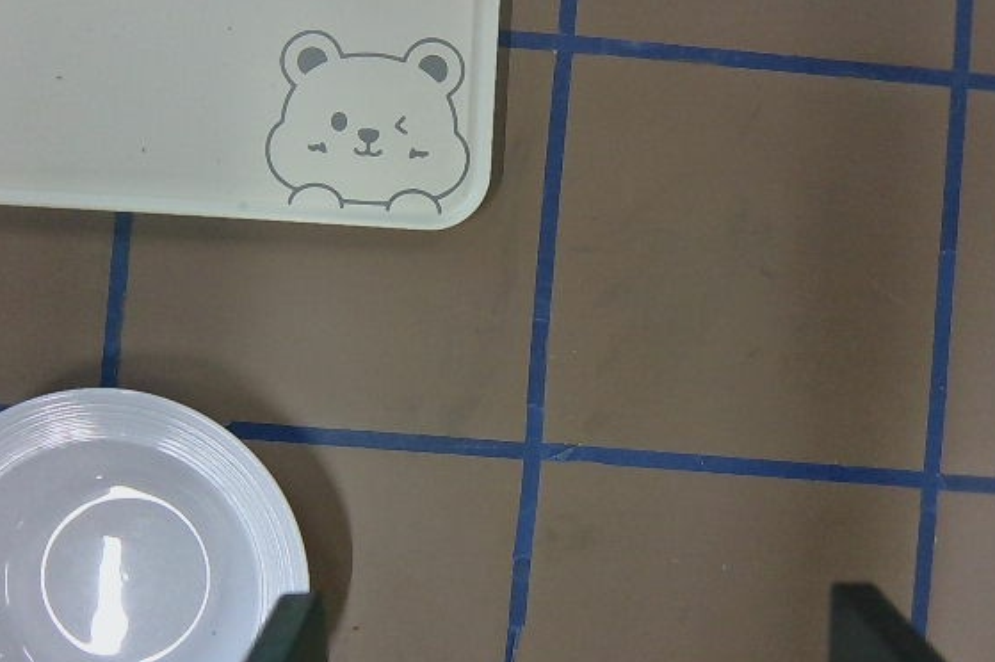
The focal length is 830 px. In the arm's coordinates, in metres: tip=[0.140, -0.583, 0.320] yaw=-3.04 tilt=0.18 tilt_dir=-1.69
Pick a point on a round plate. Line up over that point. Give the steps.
Round plate: pixel (121, 548)
Spot straight below the gripper: (512, 443)
Offset right in the picture: about -0.223 m
Offset up in the picture: about -0.054 m
Picture right, in the arm's axes = (cos(yaw), sin(yaw)) = (cos(-3.04), sin(-3.04)) = (-0.995, -0.101)
Picture up, in the arm's axes = (-sin(yaw), cos(yaw)) = (0.101, -0.995)
Move = offset right * picture right + offset up * picture up = -0.223 * (-0.995, -0.101) + (-0.054) * (0.101, -0.995) = (0.216, 0.076) m
Goal = tip + move = (0.140, -0.583) + (0.216, 0.076) = (0.356, -0.507) m
Distance to move = sqrt(0.216^2 + 0.076^2) = 0.229 m
Lined up before the move (within 0.02 m)? 0.229 >= 0.02, so no
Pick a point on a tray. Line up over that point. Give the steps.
Tray: pixel (193, 48)
Spot straight below the gripper: (512, 443)
Offset right in the picture: about -0.180 m
Offset up in the picture: about 0.230 m
Picture right, in the arm's axes = (cos(yaw), sin(yaw)) = (cos(-3.04), sin(-3.04)) = (-0.995, -0.101)
Picture up, in the arm's axes = (-sin(yaw), cos(yaw)) = (0.101, -0.995)
Move = offset right * picture right + offset up * picture up = -0.180 * (-0.995, -0.101) + 0.230 * (0.101, -0.995) = (0.202, -0.211) m
Goal = tip + move = (0.140, -0.583) + (0.202, -0.211) = (0.342, -0.794) m
Distance to move = sqrt(0.202^2 + (-0.211)^2) = 0.292 m
Lined up before the move (within 0.02 m)? 0.292 >= 0.02, so no
